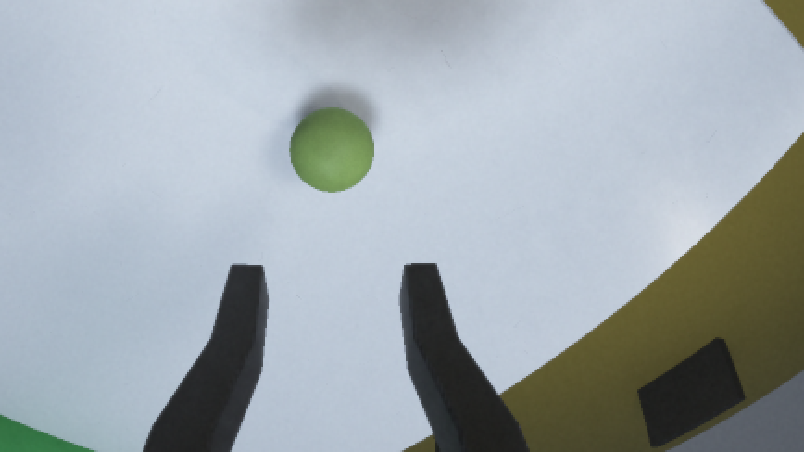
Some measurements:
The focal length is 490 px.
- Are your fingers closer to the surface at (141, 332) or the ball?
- The ball
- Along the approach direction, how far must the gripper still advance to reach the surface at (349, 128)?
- 91 mm
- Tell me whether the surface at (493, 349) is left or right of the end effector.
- Right
